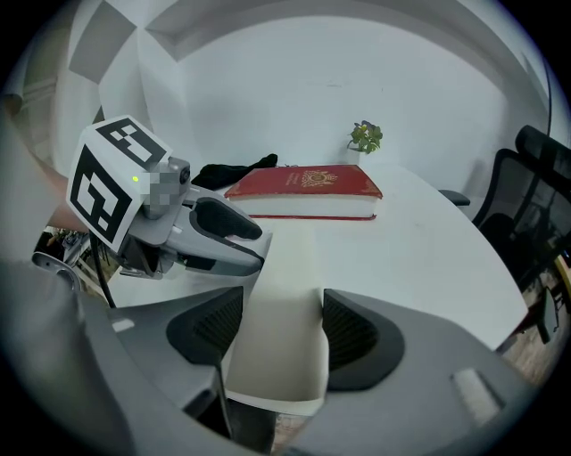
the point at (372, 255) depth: 0.159 m
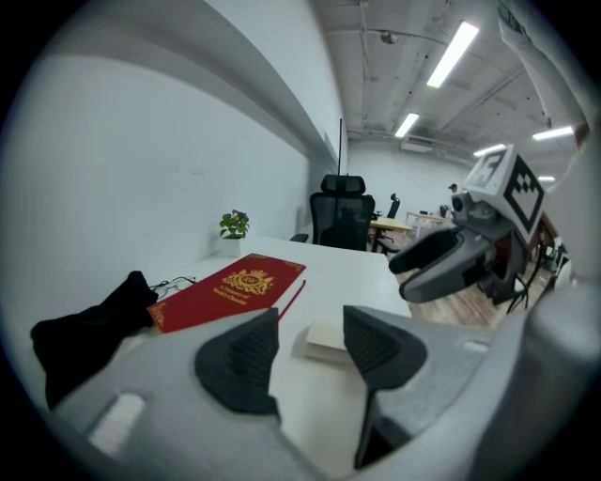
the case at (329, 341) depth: 0.164 m
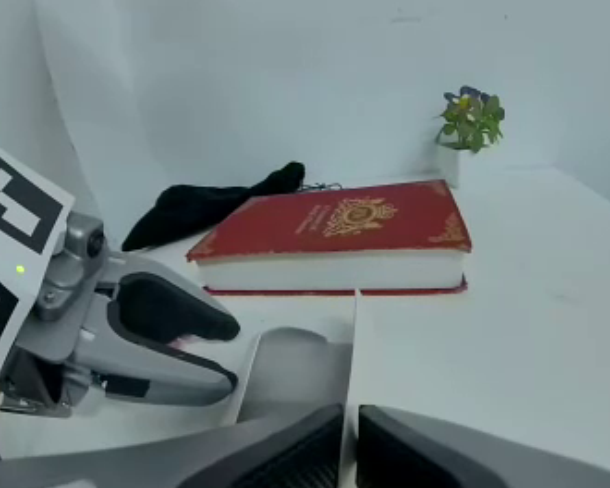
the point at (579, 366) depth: 0.119 m
